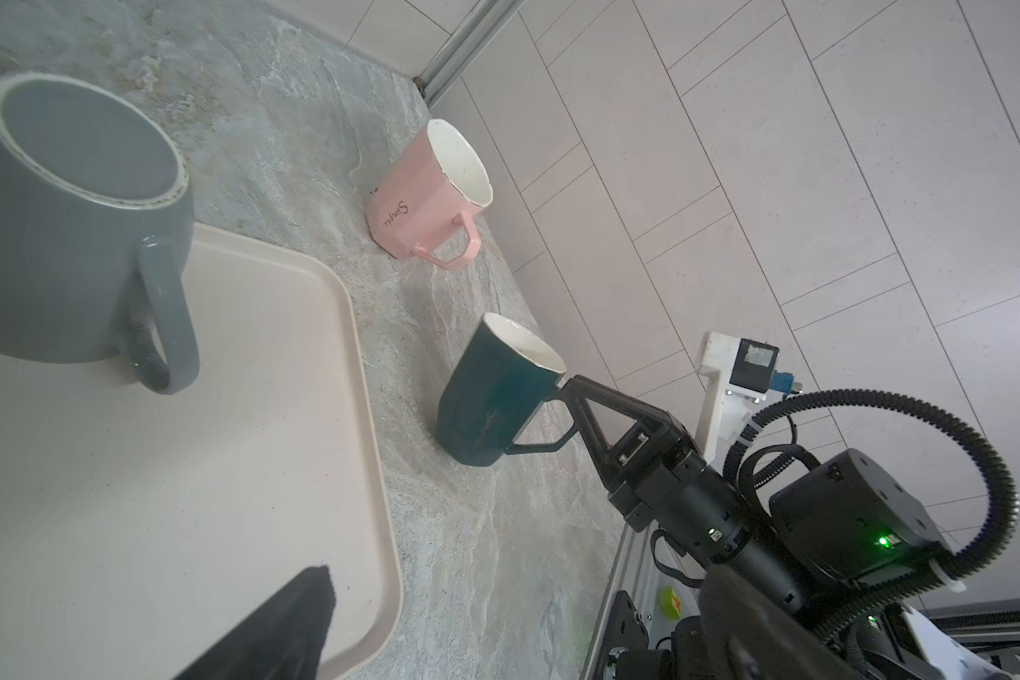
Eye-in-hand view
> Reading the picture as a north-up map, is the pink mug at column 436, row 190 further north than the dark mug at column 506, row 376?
yes
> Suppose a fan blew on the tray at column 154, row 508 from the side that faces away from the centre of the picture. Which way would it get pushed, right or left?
right
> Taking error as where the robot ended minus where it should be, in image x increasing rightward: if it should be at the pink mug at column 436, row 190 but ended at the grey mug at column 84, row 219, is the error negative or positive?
negative
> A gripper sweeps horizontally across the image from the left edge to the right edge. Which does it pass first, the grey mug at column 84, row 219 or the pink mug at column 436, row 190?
the grey mug
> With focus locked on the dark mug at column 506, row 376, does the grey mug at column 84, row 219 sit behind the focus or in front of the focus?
in front of the focus
